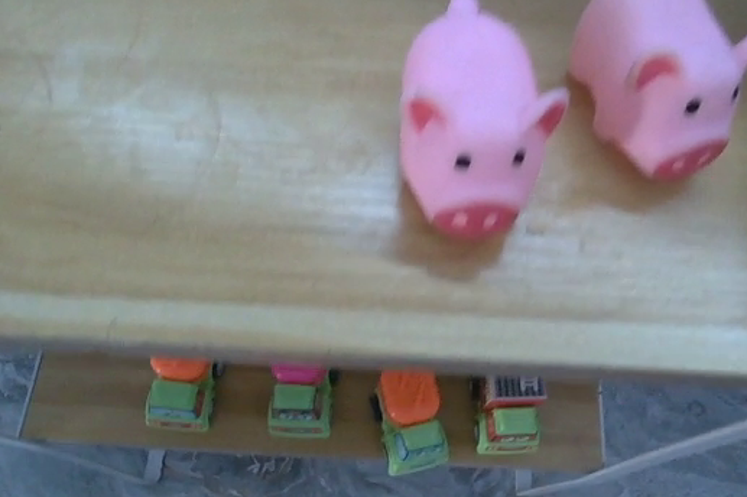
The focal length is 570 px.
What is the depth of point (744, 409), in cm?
46.4
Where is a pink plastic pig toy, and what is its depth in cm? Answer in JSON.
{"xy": [477, 120], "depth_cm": 10.6}
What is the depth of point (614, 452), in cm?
44.7
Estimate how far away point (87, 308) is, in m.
0.117
